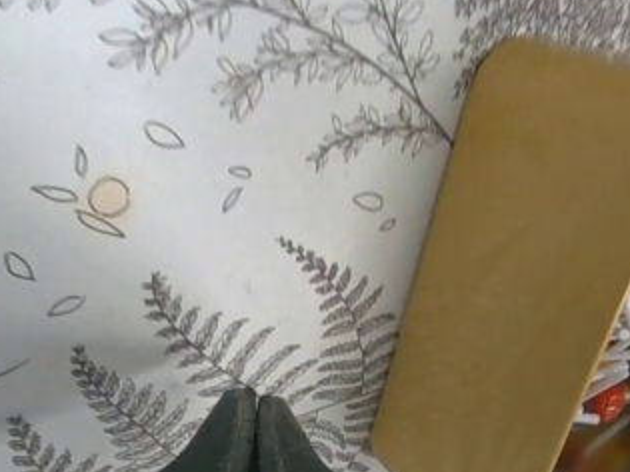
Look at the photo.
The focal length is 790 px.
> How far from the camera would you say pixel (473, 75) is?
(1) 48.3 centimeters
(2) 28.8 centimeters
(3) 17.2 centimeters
(3) 17.2 centimeters
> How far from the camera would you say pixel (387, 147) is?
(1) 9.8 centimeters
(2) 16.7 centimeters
(2) 16.7 centimeters
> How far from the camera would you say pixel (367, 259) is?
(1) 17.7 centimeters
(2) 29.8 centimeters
(1) 17.7 centimeters
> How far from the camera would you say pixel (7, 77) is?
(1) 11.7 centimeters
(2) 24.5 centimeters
(1) 11.7 centimeters
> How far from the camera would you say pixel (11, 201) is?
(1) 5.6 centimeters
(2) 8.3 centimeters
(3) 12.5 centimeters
(3) 12.5 centimeters
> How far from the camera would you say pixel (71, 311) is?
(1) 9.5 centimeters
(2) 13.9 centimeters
(2) 13.9 centimeters
